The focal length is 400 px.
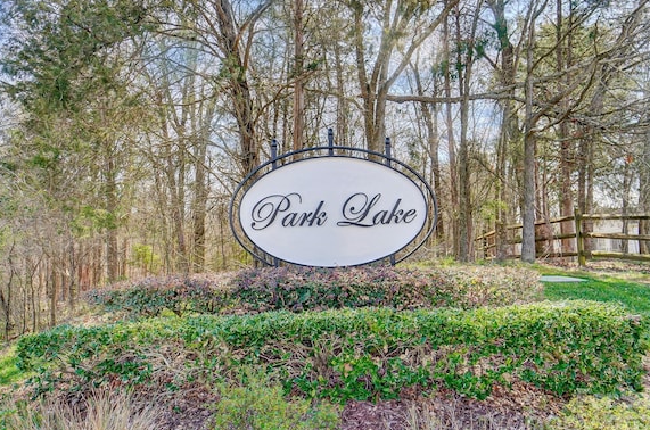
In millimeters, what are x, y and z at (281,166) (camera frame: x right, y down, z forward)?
(-527, -591, 4900)

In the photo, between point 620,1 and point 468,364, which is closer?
point 468,364

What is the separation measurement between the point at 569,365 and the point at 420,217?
7.87ft

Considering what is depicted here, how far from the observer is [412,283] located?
4.08 m

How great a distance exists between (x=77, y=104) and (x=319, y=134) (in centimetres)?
576

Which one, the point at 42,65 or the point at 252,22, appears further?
the point at 252,22

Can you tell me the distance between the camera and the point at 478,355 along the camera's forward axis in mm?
2749

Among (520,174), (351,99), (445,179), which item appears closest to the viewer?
(351,99)

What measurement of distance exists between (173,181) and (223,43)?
11.1 feet

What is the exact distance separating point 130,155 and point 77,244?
201 cm

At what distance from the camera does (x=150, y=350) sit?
2.92 m

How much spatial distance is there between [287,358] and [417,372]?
92cm

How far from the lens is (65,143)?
633cm

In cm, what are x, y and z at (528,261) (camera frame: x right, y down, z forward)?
(453, 102, 884)

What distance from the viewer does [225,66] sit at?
6292mm

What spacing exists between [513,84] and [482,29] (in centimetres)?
179

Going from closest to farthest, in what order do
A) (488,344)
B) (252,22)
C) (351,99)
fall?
(488,344) < (252,22) < (351,99)

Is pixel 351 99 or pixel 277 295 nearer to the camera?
pixel 277 295

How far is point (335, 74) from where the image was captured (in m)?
9.32

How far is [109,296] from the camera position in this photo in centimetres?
433

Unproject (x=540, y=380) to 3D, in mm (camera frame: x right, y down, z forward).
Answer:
(1533, 1179, 2833)

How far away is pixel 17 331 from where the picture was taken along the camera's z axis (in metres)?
7.23

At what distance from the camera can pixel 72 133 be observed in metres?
6.24
